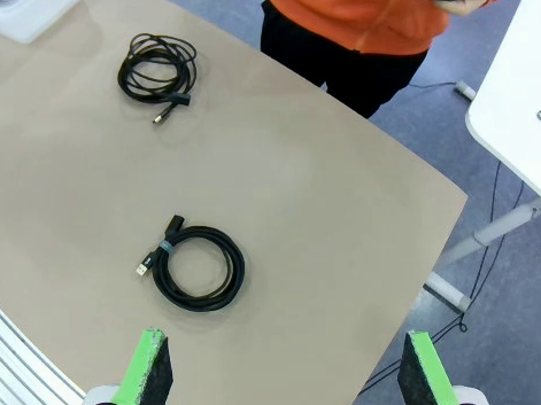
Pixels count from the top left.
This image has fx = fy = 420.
What's the as-the-crow-flies distance from point (519, 238) to point (365, 189)? (in centimetres) Tell me briefly.

roughly 142.8 cm

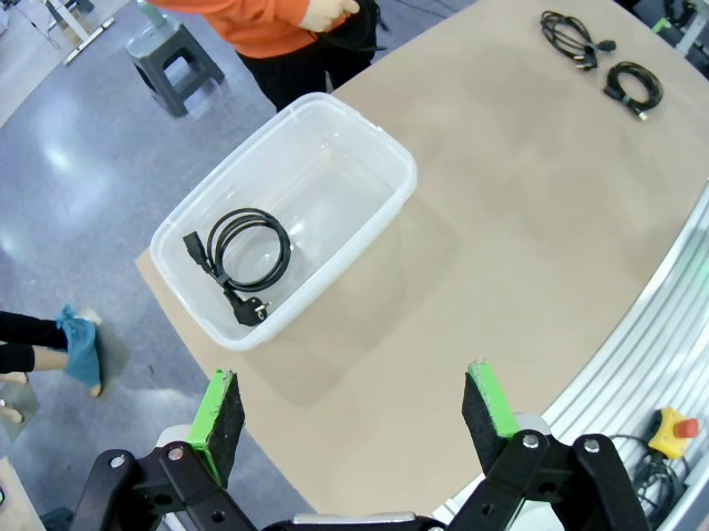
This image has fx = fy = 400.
What's the as-the-crow-flies distance from point (55, 312) to point (168, 173)? (in centimetres) Tell me briefly.

roughly 92.2 cm

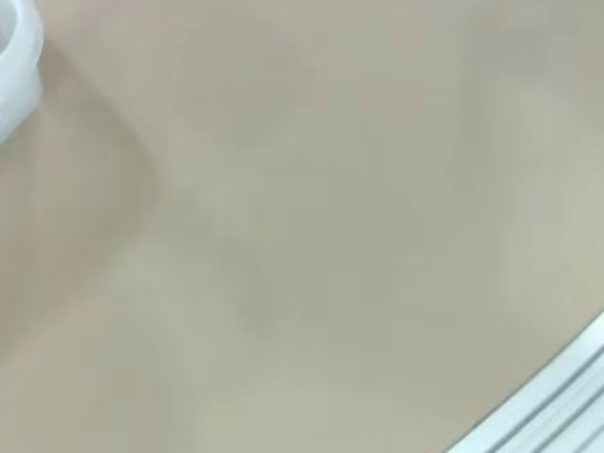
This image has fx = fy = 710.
What's the as-the-crow-flies distance from point (398, 197) to point (178, 184)? (in centimetres) Tell me briefly.

roughly 14.8 cm

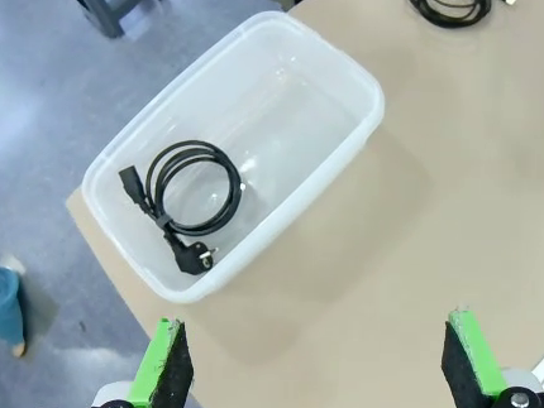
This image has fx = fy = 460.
What's the as-the-crow-flies distance from point (458, 269) to point (201, 377)? (in centimetres) Tell me briefly.

roughly 34.4 cm

